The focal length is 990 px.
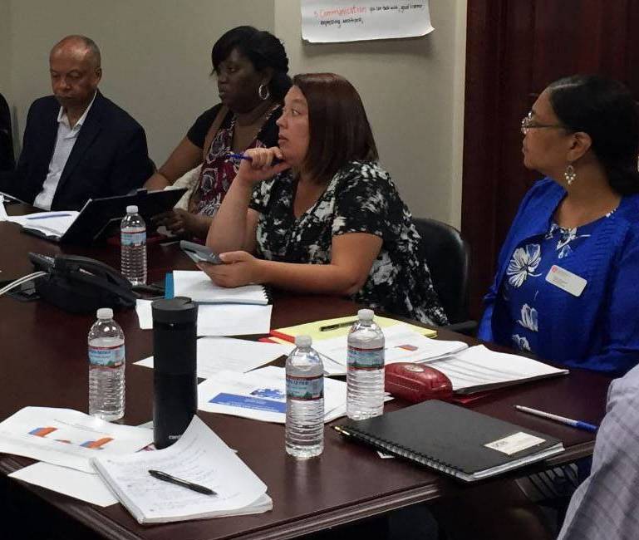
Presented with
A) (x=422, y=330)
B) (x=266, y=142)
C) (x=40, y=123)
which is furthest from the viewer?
(x=40, y=123)

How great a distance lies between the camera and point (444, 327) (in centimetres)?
232

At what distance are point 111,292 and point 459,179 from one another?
7.07ft

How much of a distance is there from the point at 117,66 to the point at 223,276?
128 inches

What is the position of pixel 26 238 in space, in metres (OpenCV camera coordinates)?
(-0.95, -0.10, 3.22)

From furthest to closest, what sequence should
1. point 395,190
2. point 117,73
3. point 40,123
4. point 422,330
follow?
point 117,73
point 40,123
point 395,190
point 422,330

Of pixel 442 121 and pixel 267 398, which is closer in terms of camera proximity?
pixel 267 398

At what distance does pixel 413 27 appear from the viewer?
4031mm

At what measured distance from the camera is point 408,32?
4.04 meters

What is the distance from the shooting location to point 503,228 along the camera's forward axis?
4.03 meters

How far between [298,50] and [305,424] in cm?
310

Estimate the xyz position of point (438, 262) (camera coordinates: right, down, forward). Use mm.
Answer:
(332, -22, 2773)

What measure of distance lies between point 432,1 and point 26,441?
2938 mm

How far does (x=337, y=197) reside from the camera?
2.66m

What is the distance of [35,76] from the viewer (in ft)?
18.8

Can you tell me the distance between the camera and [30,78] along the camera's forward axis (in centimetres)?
574

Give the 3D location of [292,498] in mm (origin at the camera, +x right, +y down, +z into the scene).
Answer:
(-38, 313, 1357)

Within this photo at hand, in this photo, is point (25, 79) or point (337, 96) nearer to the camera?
point (337, 96)

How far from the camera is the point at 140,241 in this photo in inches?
108

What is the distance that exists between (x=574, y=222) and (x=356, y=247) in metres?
0.55

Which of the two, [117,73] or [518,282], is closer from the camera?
[518,282]

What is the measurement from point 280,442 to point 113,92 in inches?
167

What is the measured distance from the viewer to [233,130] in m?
3.95
